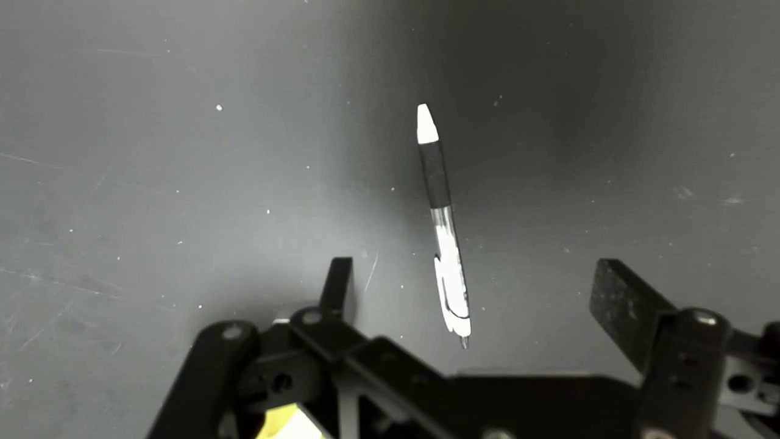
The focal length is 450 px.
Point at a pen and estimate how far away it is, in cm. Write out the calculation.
Pixel: (451, 279)
Endpoints: (419, 105), (462, 346)
Size in the image = √((462 − 419)² + (346 − 105)²) = 245 px
Real size ≈ 14.2 cm
Depth = focal length × real size ÷ size in the image = 450 × 14.2 ÷ 245 = 26.1 cm
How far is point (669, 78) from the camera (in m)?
0.228
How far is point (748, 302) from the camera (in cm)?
25.8
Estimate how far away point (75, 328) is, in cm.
26.6
